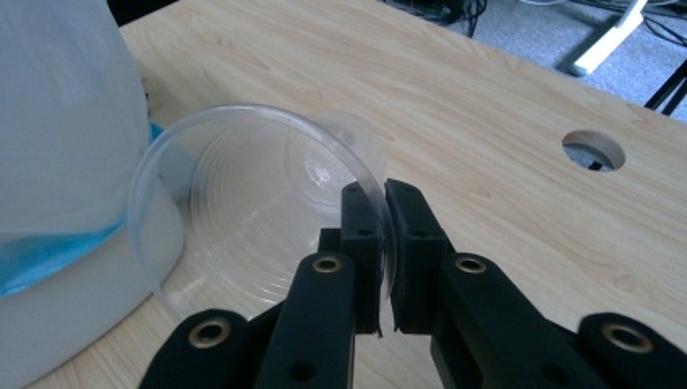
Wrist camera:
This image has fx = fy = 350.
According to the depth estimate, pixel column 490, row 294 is 64 mm from the camera.
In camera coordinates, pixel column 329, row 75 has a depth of 389 mm.
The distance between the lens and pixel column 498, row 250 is 257 mm.
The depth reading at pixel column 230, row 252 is 172 mm.
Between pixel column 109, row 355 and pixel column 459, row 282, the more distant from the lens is pixel column 109, row 355.
